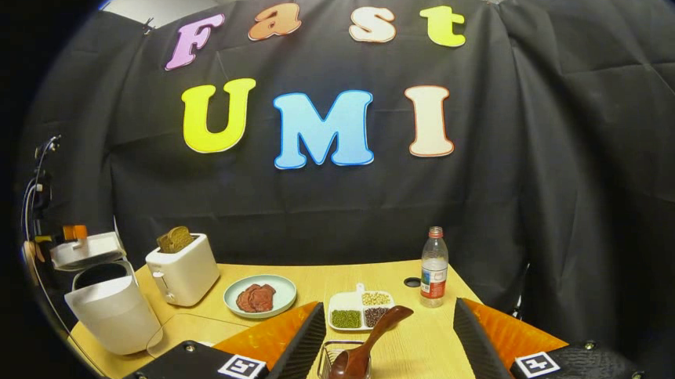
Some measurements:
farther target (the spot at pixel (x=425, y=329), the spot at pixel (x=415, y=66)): the spot at pixel (x=415, y=66)
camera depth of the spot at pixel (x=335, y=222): 91 cm
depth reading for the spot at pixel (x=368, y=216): 90 cm
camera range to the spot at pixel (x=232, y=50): 85 cm
